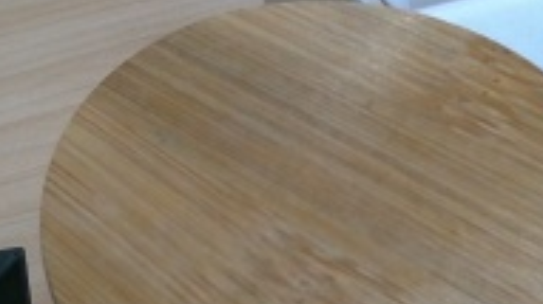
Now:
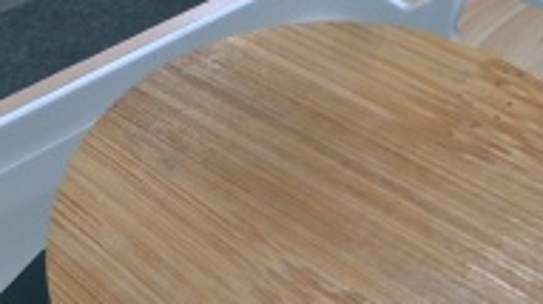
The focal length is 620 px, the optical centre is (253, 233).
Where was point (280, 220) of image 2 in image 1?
moved
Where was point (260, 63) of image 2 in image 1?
moved
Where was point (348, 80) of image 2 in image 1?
moved
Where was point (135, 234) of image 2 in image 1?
moved
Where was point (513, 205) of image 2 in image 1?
moved
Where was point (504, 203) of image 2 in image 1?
moved
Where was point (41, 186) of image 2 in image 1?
out of view
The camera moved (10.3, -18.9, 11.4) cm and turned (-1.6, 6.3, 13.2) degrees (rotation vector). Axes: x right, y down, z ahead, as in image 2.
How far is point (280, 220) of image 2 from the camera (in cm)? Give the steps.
Match in image 1: it moved, so can't triangulate
Depth ≈ 7.0 cm
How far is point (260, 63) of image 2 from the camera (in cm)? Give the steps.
Match in image 1: it moved, so can't triangulate
Depth ≈ 8.4 cm
